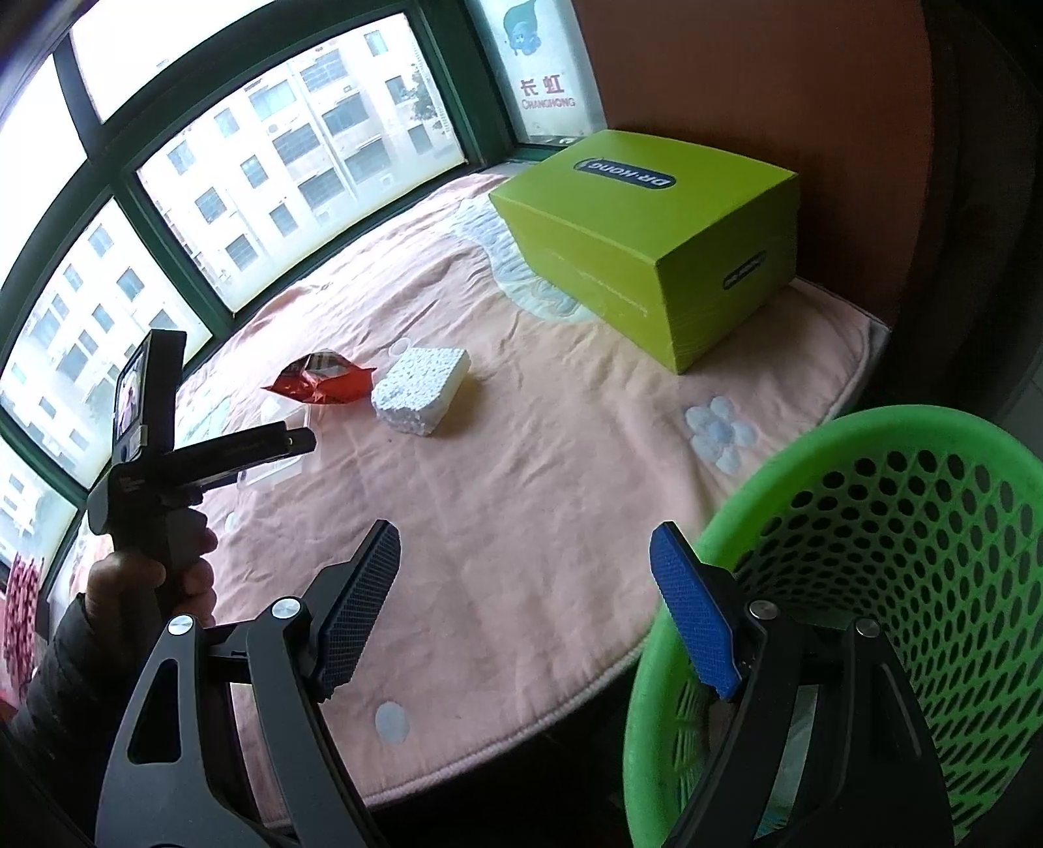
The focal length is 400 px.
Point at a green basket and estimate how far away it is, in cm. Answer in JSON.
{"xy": [813, 522], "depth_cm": 18.1}
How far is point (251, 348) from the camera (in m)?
0.502
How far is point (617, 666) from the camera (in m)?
0.148
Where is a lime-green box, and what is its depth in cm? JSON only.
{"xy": [671, 239], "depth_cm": 17.5}
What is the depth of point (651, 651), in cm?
12.7
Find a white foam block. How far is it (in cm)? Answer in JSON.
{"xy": [411, 398], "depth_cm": 26.0}
